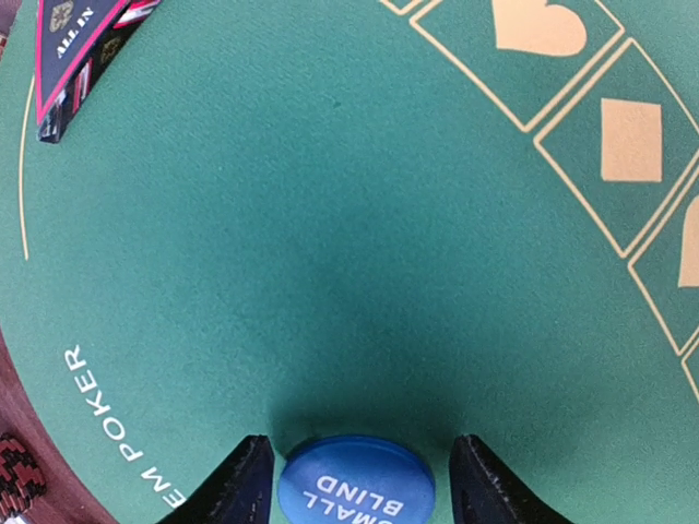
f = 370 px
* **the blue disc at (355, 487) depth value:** 3.7 inches.
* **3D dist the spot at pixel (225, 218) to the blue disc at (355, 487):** 3.3 inches.
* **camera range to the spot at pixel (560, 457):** 3.7 inches.
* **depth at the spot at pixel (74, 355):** 4.1 inches.
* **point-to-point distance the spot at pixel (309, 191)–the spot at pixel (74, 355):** 4.1 inches.
